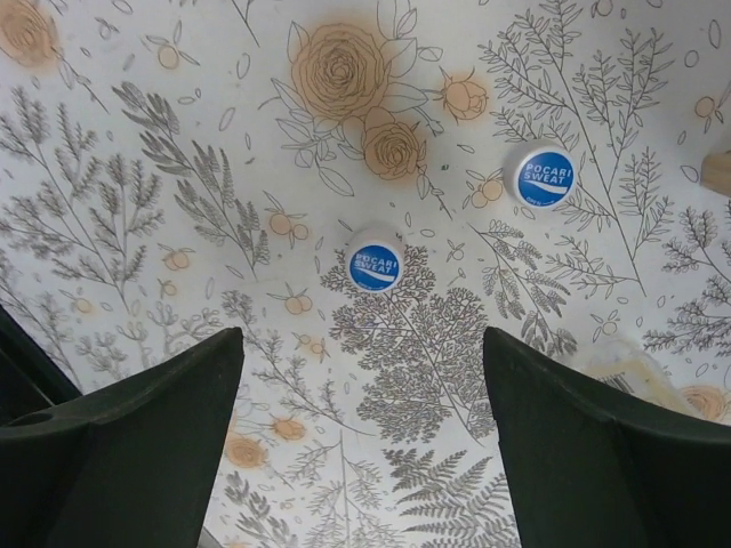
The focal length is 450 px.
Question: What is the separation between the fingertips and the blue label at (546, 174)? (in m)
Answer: ~0.115 meters

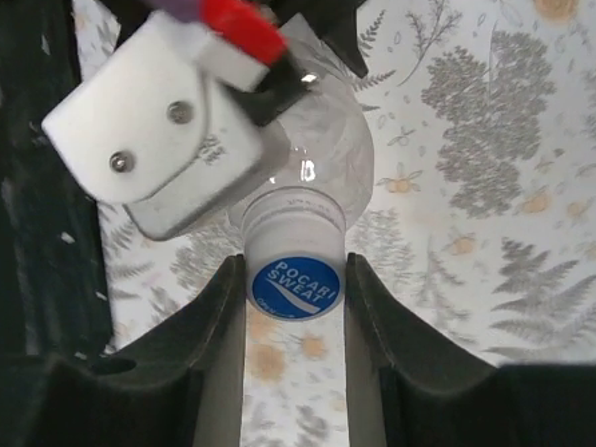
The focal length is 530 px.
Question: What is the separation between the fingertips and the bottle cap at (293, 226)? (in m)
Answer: ~0.022 meters

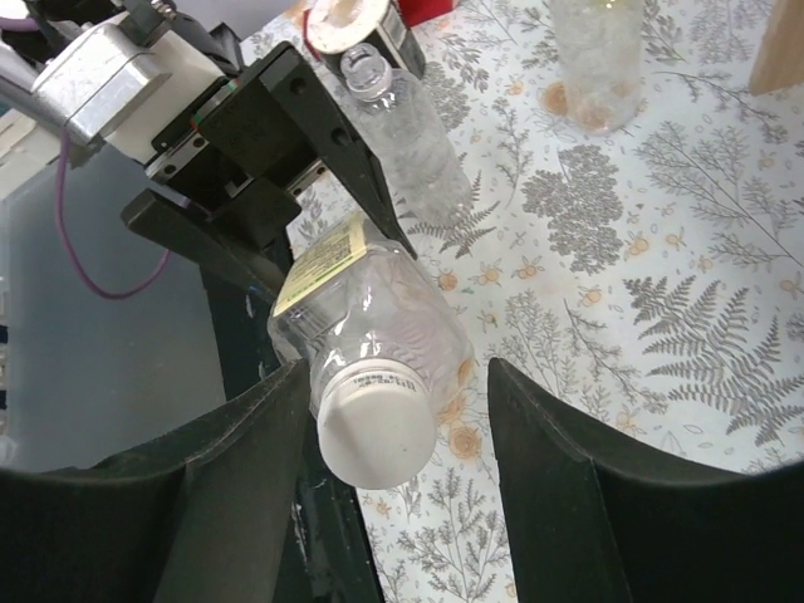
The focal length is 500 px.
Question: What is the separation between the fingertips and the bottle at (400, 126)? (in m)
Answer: ~0.262 meters

